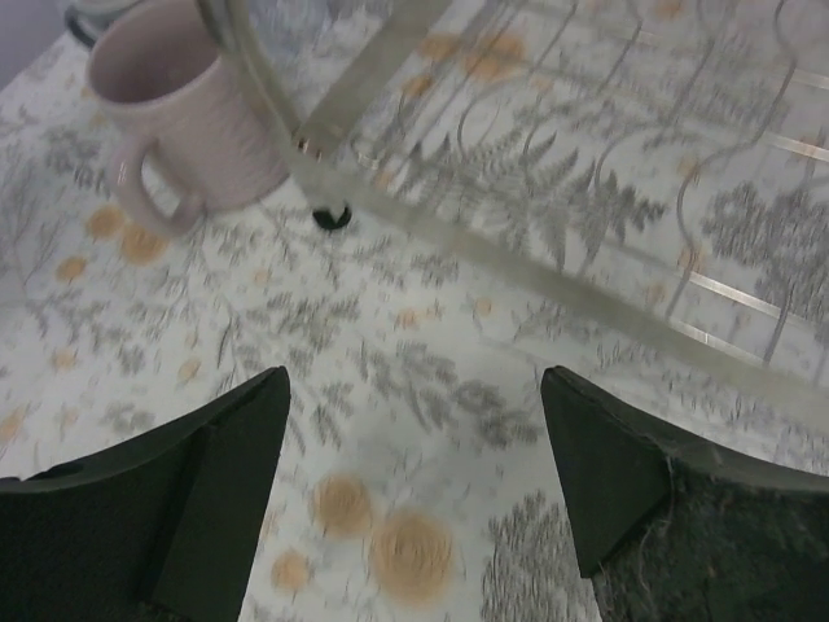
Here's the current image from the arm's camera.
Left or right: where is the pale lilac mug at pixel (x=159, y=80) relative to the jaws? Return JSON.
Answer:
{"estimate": "left"}
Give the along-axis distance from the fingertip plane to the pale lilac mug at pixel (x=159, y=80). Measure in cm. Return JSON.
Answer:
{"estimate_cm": 23.7}
